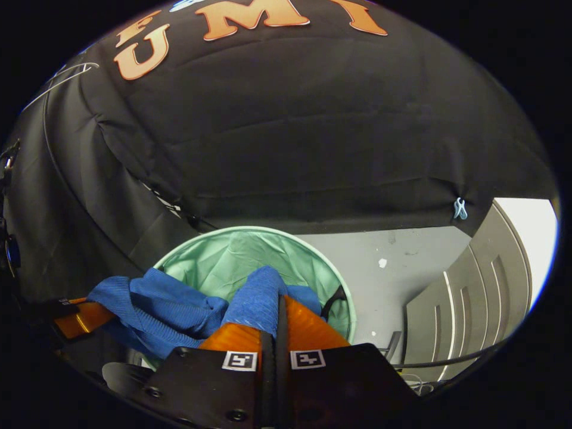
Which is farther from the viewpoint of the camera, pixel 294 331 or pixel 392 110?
pixel 392 110

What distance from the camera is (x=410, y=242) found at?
916 millimetres

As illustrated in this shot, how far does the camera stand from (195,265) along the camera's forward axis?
0.392m

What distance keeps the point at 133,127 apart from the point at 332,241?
1.221 m

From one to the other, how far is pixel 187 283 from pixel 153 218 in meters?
0.627

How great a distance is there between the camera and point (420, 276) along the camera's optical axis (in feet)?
2.517

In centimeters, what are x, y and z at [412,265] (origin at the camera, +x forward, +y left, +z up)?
(82.8, -68.2, -30.0)

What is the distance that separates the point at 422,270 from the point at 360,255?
15.10 inches

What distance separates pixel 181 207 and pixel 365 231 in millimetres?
1035

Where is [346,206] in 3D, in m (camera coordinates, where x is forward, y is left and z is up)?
(0.913, -0.300, 0.046)

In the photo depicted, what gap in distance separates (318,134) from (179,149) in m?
0.575

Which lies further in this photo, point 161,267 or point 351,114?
point 351,114

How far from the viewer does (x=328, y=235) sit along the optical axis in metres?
1.092

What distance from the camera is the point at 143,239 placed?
0.772 meters

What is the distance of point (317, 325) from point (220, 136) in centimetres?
74.3

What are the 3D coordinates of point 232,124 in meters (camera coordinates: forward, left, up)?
(0.609, 0.188, 0.377)

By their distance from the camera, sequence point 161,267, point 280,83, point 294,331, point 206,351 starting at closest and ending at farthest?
point 206,351
point 294,331
point 161,267
point 280,83

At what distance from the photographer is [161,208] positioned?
818 mm

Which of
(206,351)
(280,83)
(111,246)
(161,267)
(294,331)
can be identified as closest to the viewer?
(206,351)

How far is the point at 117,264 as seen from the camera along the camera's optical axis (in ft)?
2.048

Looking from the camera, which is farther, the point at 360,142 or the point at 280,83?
the point at 360,142

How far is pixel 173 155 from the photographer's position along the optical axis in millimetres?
710

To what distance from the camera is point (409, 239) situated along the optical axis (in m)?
0.931
